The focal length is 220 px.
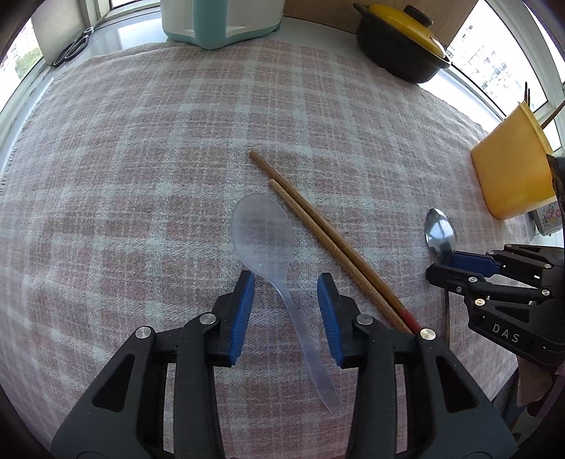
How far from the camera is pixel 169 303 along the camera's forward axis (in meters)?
0.11

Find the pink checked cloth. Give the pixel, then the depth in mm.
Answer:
[141, 176], 128 mm

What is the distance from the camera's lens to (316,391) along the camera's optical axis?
0.364 ft

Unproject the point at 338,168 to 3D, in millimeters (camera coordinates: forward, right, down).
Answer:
(161, 43, -42)

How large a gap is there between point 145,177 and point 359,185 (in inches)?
6.29

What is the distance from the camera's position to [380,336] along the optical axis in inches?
2.55

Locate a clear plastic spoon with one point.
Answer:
(263, 230)

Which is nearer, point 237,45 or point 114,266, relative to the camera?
point 114,266

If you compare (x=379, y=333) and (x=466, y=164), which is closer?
(x=379, y=333)

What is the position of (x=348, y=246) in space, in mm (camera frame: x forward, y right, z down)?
(140, 43, 16)

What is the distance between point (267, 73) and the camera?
0.598ft

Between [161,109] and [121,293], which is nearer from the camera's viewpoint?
[121,293]

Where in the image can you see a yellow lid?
(398,20)

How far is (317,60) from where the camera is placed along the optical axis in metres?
0.21

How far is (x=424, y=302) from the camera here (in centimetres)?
14.5

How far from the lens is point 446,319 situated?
145 millimetres

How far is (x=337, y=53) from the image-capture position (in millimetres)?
230

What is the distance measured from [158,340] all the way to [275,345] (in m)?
0.07

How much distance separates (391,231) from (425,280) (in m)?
0.06

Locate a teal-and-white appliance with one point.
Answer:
(219, 21)

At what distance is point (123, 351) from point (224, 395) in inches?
3.15
